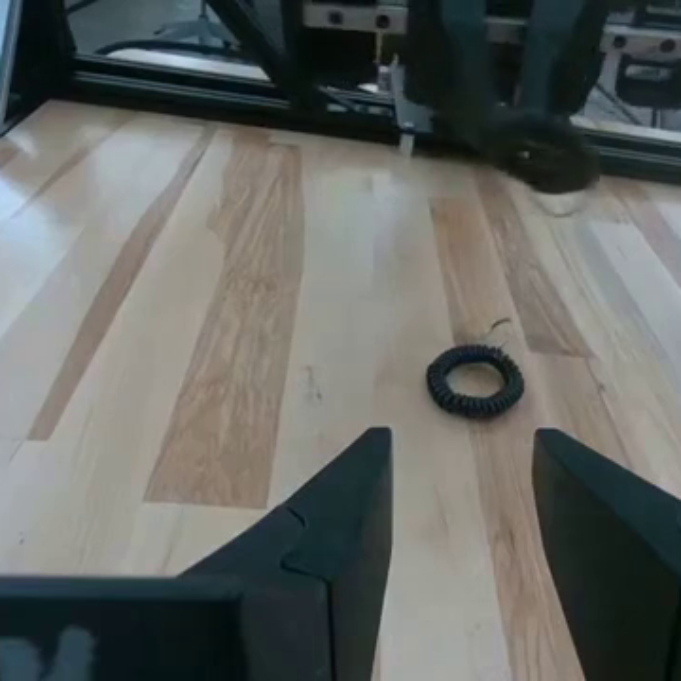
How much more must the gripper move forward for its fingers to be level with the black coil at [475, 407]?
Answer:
168 mm
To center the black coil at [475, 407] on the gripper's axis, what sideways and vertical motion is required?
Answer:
21 mm to the right, 74 mm down
